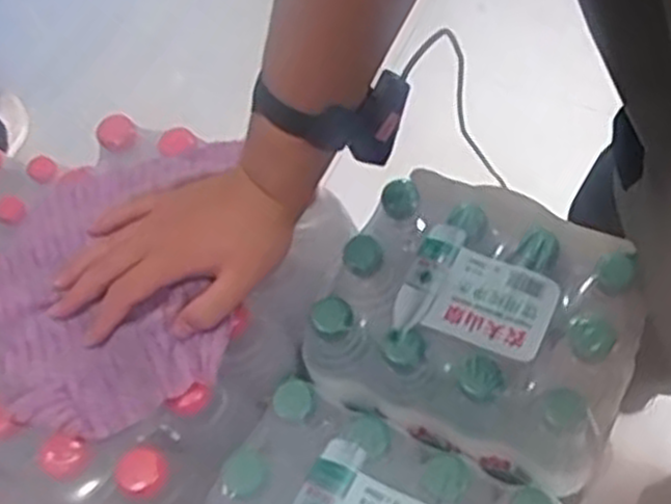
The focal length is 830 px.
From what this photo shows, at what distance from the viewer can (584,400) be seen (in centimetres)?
57.2

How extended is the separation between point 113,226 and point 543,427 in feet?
1.175

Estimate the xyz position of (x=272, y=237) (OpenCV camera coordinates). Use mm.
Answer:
(-45, -11, 619)

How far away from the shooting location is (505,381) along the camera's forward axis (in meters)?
0.574

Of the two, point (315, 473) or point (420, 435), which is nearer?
point (315, 473)

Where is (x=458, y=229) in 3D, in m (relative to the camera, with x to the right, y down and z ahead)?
(0.096, -0.018, 0.642)

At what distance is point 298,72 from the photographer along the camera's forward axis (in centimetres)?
56.9

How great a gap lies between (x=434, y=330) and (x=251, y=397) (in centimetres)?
18.5

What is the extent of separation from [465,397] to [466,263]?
0.099 meters

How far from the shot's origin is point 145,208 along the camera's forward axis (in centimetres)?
66.3

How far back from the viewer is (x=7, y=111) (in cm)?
179.1

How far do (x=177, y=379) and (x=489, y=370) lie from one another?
0.720ft

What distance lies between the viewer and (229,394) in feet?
2.272

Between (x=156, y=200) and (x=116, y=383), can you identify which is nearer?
(x=116, y=383)

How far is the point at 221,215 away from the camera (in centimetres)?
61.4

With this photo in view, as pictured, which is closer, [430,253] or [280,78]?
[280,78]

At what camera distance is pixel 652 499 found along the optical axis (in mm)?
1218

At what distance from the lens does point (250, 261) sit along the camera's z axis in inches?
24.10

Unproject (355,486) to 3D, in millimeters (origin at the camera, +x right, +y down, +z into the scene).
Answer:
(15, 154, 562)

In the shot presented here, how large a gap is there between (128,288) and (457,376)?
0.795ft

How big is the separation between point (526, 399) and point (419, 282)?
0.388 ft
